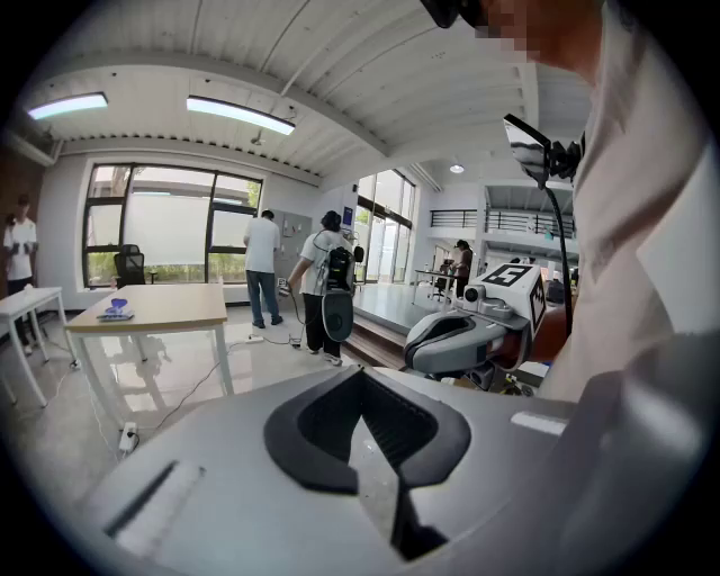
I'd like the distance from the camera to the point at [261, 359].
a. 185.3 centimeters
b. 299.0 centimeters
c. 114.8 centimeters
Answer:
a. 185.3 centimeters
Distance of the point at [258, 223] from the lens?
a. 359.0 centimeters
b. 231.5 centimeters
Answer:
b. 231.5 centimeters
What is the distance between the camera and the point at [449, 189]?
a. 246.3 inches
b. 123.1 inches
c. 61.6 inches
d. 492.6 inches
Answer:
a. 246.3 inches
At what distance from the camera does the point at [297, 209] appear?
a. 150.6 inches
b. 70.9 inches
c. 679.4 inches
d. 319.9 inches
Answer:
a. 150.6 inches
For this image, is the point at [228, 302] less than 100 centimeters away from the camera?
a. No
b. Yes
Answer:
a. No
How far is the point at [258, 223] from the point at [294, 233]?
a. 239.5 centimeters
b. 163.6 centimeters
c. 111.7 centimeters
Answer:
c. 111.7 centimeters
